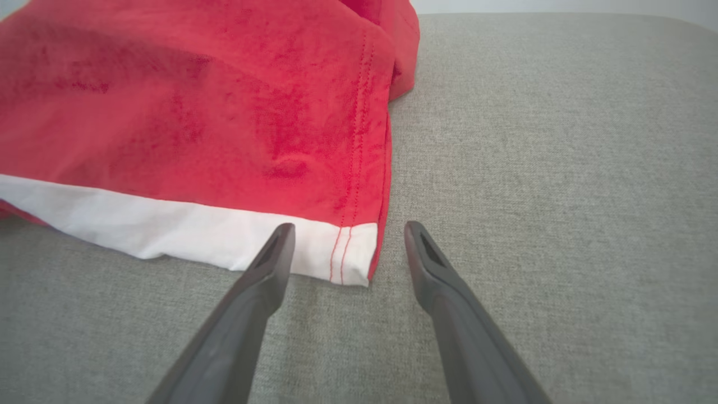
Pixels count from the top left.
How much is the distance from the spot at pixel (226, 318) to the garment seen at (196, 112)?

The distance from the spot at pixel (226, 318) to the garment seen at (196, 112) is 12.5 centimeters.

What's the z-distance of the garment seen at (196, 112) from the camera?

The distance from the camera to the garment seen at (196, 112) is 14.5 centimeters.

Give the depth of the spot at pixel (529, 176) relative to the camera.

Seen from the camera, the spot at pixel (529, 176) lies at a depth of 14.2 centimeters.

If you stretched a string from the spot at pixel (460, 64) straight to the spot at pixel (502, 37), how long would it be?

The spot at pixel (460, 64) and the spot at pixel (502, 37) sit about 7.3 centimeters from each other.

Between the spot at pixel (460, 211) and the spot at pixel (405, 187), what's the distance?

The segment joining the spot at pixel (460, 211) and the spot at pixel (405, 187) has a length of 3.1 centimeters.

How far away from the viewer does the spot at pixel (226, 318) sit?

Along the camera's viewing axis, the spot at pixel (226, 318) is 6.9 centimeters out.

how far past the spot at pixel (460, 211) is the spot at pixel (460, 64), depth-wise

Subtracting the depth of the spot at pixel (460, 211) from that of the spot at pixel (460, 64) gives 8.0 centimeters.

